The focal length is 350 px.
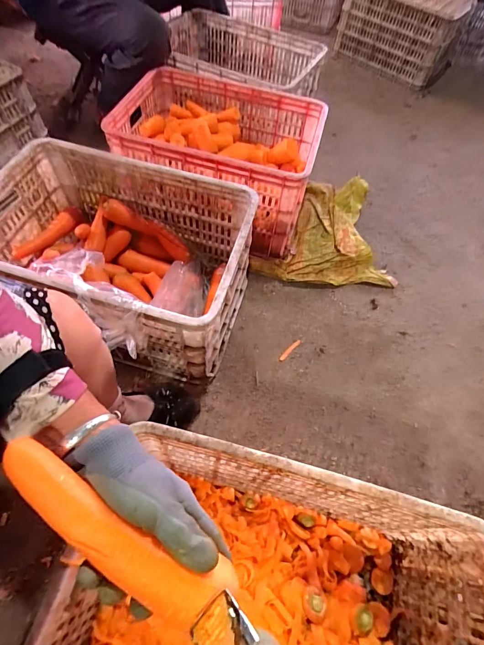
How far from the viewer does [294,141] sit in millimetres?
1012

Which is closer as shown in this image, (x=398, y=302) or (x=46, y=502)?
(x=46, y=502)

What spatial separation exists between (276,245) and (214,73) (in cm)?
53.7

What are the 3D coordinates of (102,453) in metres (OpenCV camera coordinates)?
(-0.109, 0.102, 0.269)

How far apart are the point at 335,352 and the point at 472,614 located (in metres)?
0.515

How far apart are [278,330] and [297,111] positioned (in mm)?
614

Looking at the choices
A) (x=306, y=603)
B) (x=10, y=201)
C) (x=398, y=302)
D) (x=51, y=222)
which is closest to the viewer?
(x=306, y=603)

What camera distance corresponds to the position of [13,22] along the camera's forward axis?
1.407m

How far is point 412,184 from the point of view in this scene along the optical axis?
1.182m

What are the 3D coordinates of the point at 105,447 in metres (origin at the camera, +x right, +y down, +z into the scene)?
(-0.107, 0.098, 0.270)

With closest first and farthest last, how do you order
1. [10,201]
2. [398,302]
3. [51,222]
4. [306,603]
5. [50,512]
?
1. [50,512]
2. [306,603]
3. [10,201]
4. [51,222]
5. [398,302]

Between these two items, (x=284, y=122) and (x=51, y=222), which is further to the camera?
(x=284, y=122)

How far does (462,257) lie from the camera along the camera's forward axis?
1.037m

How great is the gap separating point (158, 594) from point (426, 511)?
0.356m

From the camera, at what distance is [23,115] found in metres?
0.946

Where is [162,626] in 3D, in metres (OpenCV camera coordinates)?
(-0.111, 0.426, 0.484)

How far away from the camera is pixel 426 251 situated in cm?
104.2

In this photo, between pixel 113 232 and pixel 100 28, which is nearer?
pixel 113 232

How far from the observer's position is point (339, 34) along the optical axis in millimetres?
1676

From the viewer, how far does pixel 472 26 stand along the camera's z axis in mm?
1776

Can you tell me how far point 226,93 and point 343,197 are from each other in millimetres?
453

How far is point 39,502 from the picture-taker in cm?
24.3

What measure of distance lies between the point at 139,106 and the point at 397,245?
845mm
